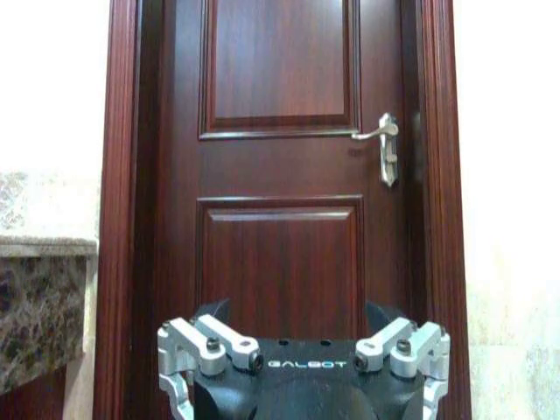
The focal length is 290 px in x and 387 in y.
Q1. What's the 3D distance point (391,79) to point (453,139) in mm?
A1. Estimated: 220 millimeters.

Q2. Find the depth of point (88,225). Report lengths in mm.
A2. It's 663 millimeters away.

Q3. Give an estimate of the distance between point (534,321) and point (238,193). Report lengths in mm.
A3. Looks like 706 millimeters.

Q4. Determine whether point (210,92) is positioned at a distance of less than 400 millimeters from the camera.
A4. nope

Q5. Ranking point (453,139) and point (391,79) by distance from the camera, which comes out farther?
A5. Point (391,79) is more distant.

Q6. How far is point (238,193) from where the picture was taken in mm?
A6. It's 767 millimeters away.

